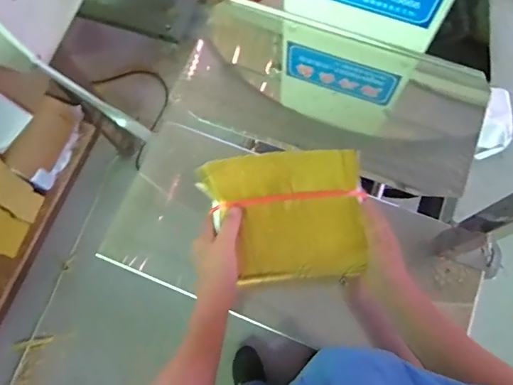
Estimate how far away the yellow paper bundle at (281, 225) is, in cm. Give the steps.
Edges: (195, 185), (360, 185)
Real size ≈ 21.8 cm
Size in pixels = 360 - 195 = 165 px
Focal length ≈ 440 px
Depth = focal length · real size / size in pixels = 440 · 21.8 / 165 = 58.1 cm
